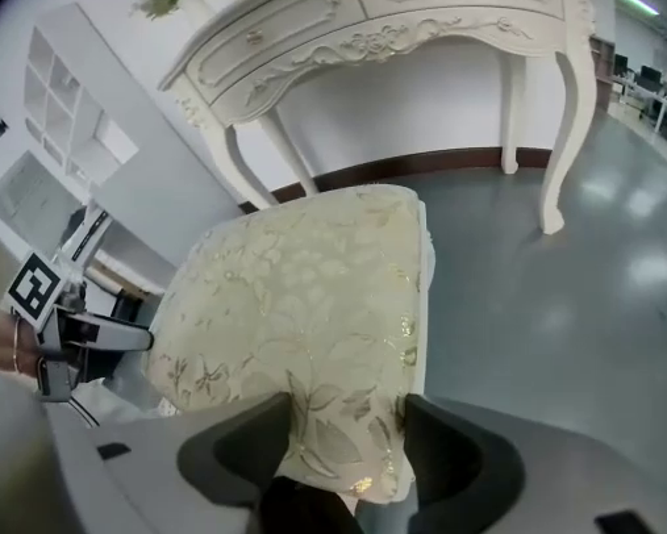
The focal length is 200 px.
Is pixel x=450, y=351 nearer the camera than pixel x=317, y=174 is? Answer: yes
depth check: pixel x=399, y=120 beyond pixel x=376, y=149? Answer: no
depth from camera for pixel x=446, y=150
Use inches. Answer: roughly 28.0 inches
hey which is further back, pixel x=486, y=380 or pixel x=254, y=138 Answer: pixel x=254, y=138
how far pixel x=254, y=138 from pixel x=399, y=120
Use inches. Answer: roughly 27.3 inches
